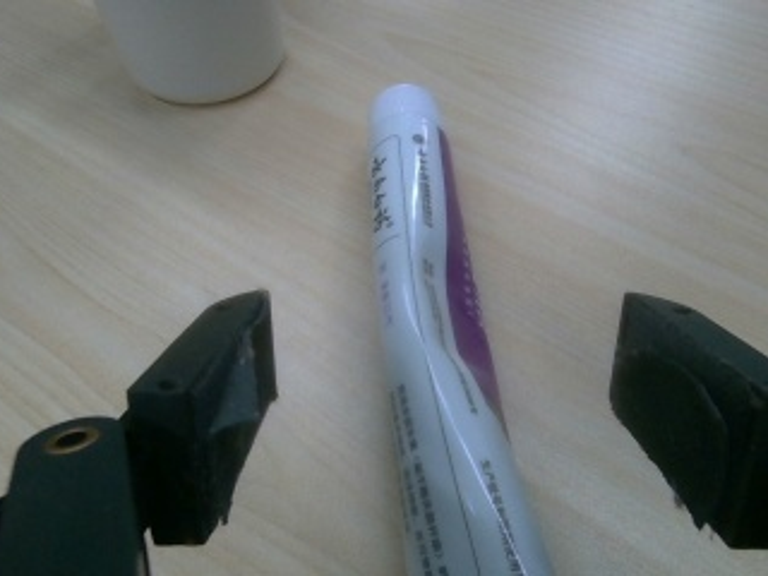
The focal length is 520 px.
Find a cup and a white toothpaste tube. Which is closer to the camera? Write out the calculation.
Cup: pixel (200, 46), depth ≈ 20.2 cm
White toothpaste tube: pixel (469, 519), depth ≈ 10.1 cm
Compare the depths: 10.1 < 20.2
Closer: white toothpaste tube
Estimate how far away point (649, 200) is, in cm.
19.5
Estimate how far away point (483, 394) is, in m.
0.120
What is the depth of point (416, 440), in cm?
11.2
